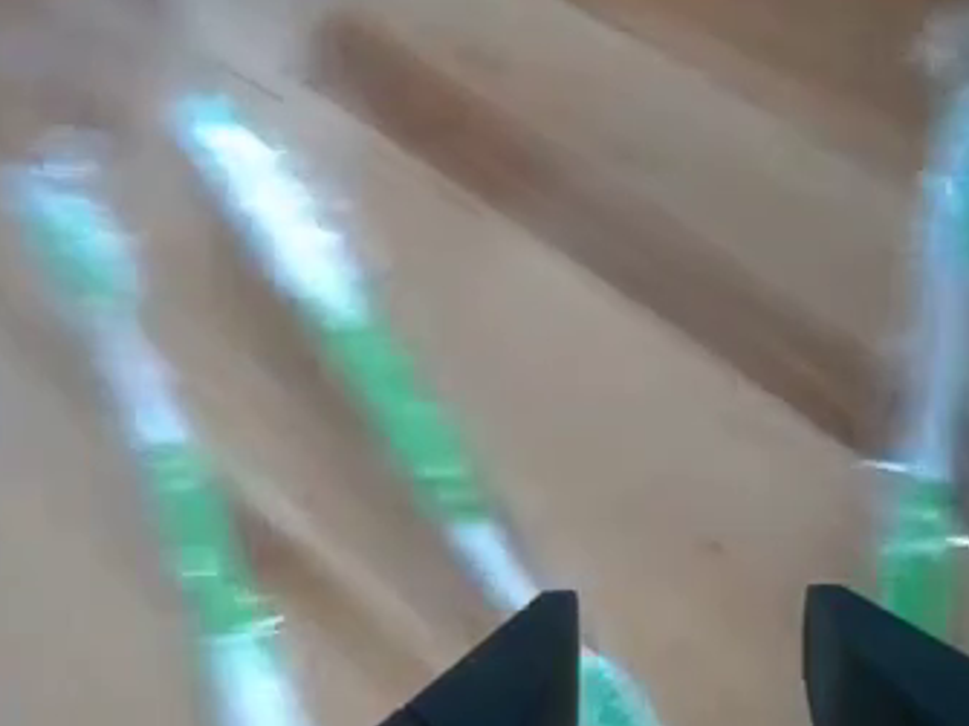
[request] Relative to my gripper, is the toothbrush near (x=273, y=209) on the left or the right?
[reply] I'd say left.
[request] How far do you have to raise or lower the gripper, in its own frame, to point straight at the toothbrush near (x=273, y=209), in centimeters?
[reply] Move the gripper 3.4 centimeters up.
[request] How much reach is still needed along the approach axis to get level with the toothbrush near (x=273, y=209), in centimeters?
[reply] The toothbrush near (x=273, y=209) is 12.8 centimeters ahead.
